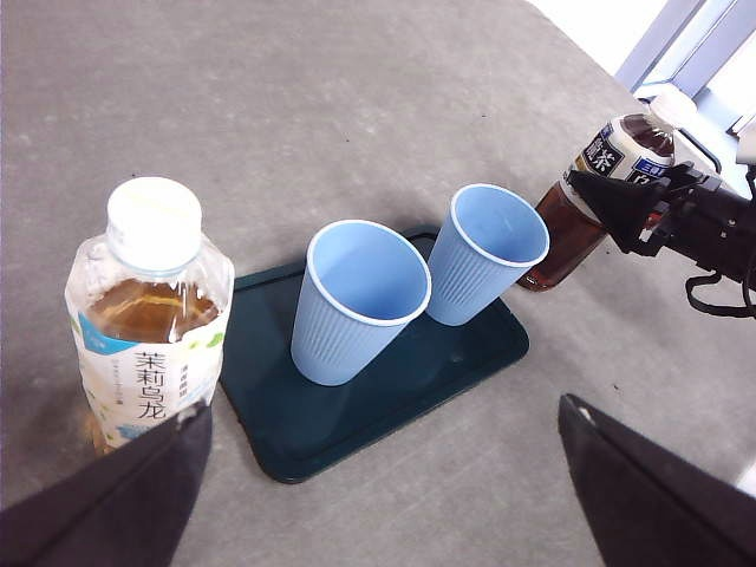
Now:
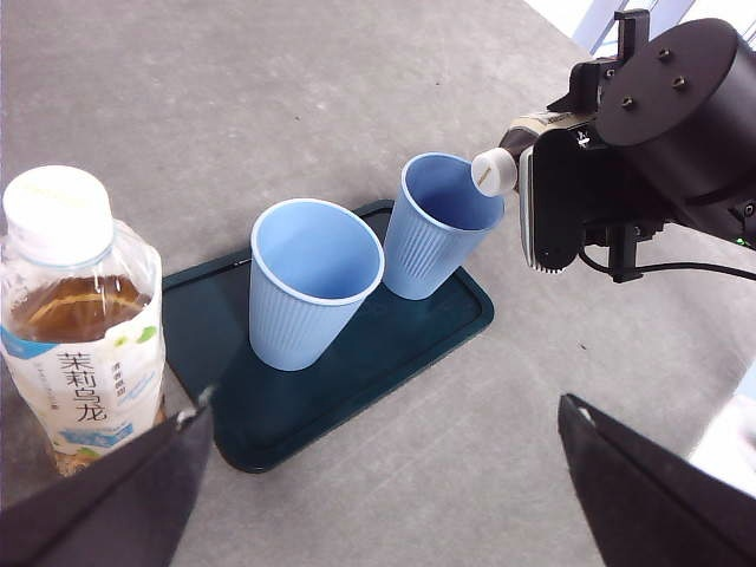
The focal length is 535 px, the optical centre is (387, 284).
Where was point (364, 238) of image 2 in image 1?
[413, 262]
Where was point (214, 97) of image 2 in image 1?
[270, 115]
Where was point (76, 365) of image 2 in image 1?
[149, 364]
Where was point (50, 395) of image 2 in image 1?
[118, 390]
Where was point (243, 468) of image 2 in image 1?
[277, 478]
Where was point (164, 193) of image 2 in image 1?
[219, 203]
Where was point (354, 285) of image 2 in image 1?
[402, 307]
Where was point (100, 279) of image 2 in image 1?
[183, 285]
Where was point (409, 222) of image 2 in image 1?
[454, 250]
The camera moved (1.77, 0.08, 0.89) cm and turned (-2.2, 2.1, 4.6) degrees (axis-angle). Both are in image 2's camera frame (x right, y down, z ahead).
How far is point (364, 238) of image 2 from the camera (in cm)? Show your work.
Match in image 1: (413, 262)
Lens distortion: small
Corrected for the turn = (413, 262) rotated by (2.2, -2.1, -4.6) degrees = (391, 240)
Parallax in x = 391 - 364 = 27 px
Pixels from centre = 391 - 387 = 4 px
Depth = (focal length × move right - pixels from centre × move ahead) / parallax = (535 × 1.77 - 4 × 0.89) / 27 = (946.95 - 3.56) / 27 = 943.39 / 27 = 34.9 cm
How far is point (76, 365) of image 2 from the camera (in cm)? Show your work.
Match in image 1: (149, 364)
Lens distortion: small
Corrected for the turn = (149, 364) rotated by (2.2, -2.1, -4.6) degrees = (133, 364)
Parallax in x = 133 - 76 = 57 px
Pixels from centre = 133 - 387 = -254 px
Depth = (focal length × move right - pixels from centre × move ahead) / parallax = (535 × 1.77 - (-254) × 0.89) / 57 = (946.95 - (-226.06)) / 57 = 1173.01 / 57 = 20.6 cm
